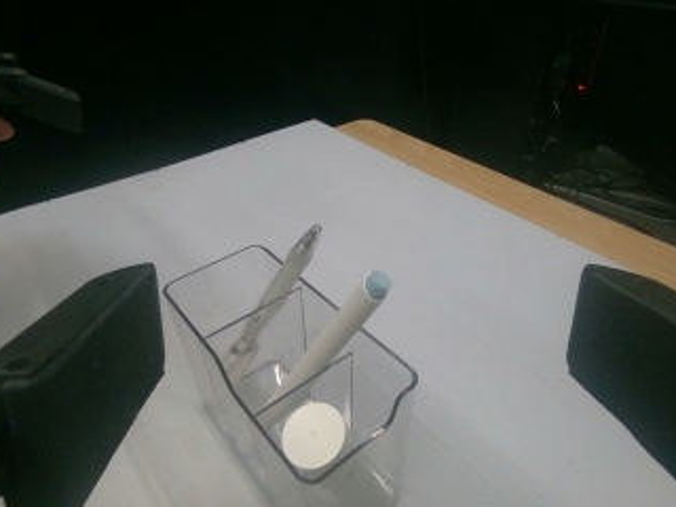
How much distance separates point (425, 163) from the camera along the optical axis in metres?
0.61

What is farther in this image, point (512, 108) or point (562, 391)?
point (512, 108)

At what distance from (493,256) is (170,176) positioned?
38.1 centimetres

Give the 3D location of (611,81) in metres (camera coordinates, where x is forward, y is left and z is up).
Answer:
(1.781, -1.035, 0.654)

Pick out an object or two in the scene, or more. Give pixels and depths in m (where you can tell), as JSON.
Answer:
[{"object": "short white cylinder", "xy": [313, 436], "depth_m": 0.185}, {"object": "holder", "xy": [286, 370]}]

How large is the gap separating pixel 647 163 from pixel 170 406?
1988mm

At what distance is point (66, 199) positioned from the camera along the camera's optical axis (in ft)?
1.66

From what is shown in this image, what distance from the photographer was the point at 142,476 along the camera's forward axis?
0.26 metres

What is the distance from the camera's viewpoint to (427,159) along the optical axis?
62.3 cm

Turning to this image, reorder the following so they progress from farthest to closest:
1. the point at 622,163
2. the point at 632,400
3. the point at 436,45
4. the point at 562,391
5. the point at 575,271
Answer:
the point at 622,163, the point at 436,45, the point at 575,271, the point at 562,391, the point at 632,400

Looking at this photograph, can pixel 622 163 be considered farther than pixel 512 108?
Yes

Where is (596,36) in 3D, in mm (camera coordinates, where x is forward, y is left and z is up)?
(1782, -982, 825)

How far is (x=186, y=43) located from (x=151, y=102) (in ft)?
0.44

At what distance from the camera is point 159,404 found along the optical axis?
0.969ft

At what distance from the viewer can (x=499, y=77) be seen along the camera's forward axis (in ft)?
5.55

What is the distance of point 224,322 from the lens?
0.27 metres

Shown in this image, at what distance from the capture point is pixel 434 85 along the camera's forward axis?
1644 millimetres

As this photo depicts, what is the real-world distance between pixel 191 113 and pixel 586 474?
886 millimetres
